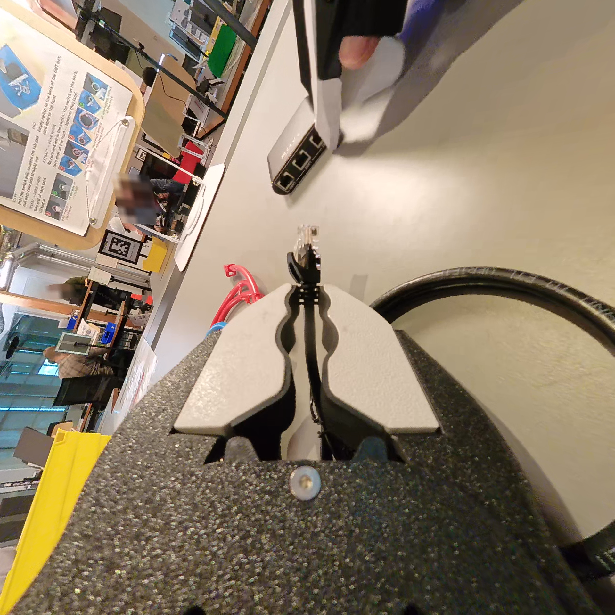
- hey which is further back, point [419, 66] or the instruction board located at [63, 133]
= instruction board located at [63, 133]
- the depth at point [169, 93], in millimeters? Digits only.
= 1725
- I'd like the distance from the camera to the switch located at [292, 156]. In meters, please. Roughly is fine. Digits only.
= 0.22
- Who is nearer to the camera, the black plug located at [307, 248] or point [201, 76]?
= black plug located at [307, 248]
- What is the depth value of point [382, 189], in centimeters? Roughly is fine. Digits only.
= 16
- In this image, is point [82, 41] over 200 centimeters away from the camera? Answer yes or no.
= No.
